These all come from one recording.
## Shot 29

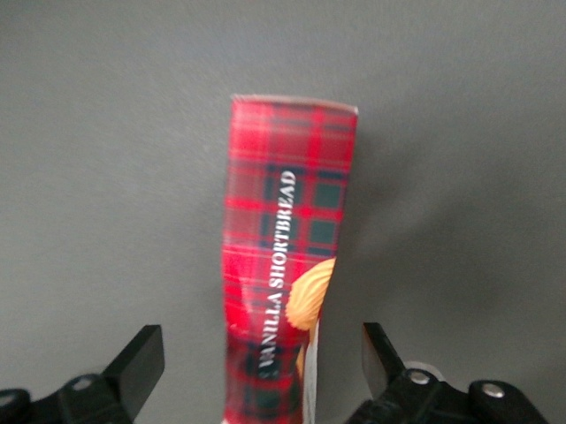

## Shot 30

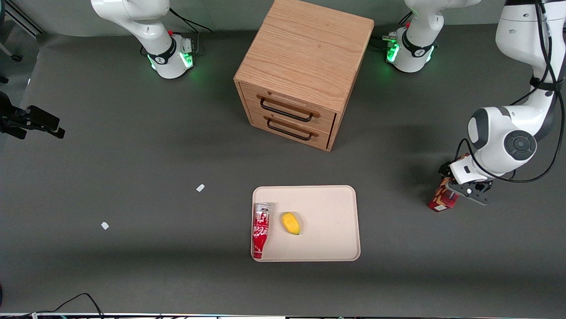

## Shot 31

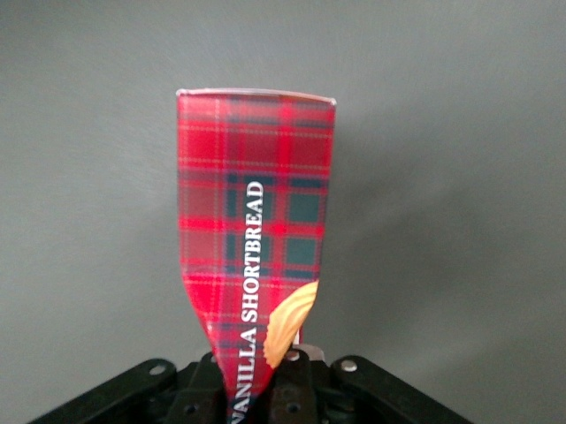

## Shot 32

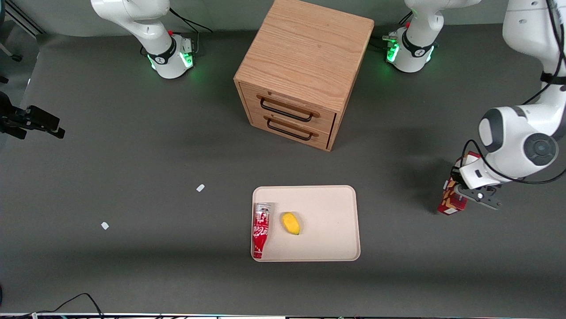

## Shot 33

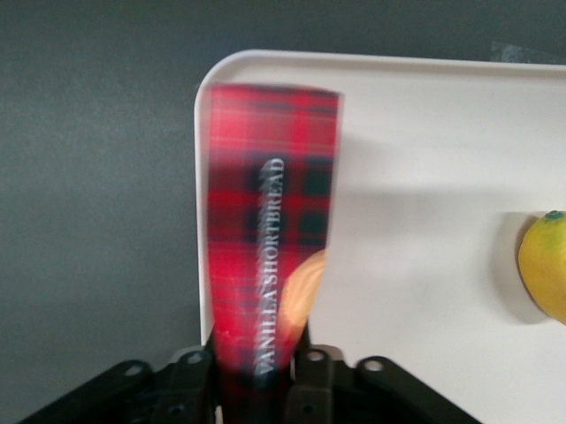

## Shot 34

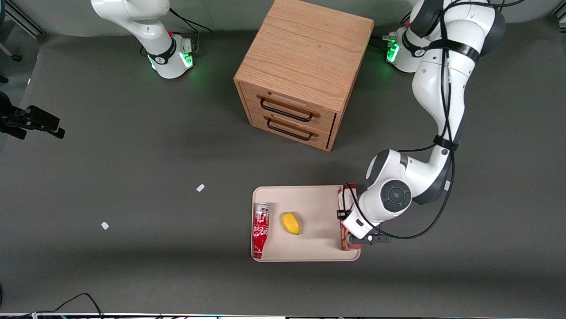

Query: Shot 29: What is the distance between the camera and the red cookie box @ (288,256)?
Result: around 116 mm
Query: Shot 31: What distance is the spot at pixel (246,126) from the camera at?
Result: around 86 mm
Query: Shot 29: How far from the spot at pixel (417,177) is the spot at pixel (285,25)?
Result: around 116 mm
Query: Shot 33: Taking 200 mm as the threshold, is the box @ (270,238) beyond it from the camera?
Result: no
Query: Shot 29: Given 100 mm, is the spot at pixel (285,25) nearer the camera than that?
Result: no
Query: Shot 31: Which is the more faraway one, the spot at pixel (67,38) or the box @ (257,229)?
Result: the spot at pixel (67,38)
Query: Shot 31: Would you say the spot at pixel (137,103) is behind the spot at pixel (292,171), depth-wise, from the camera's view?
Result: yes
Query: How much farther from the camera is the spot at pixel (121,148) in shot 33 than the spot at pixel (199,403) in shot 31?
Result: 107 mm
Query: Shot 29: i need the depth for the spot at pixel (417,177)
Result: around 201 mm
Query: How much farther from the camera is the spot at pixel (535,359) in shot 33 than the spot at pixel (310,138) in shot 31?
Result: 156 mm
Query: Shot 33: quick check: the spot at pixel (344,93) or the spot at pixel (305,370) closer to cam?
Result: the spot at pixel (305,370)
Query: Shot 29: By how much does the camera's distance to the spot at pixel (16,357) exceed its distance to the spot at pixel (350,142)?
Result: around 132 mm
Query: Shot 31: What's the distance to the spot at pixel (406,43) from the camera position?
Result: around 224 mm
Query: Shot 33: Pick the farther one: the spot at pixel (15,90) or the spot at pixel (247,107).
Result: the spot at pixel (15,90)
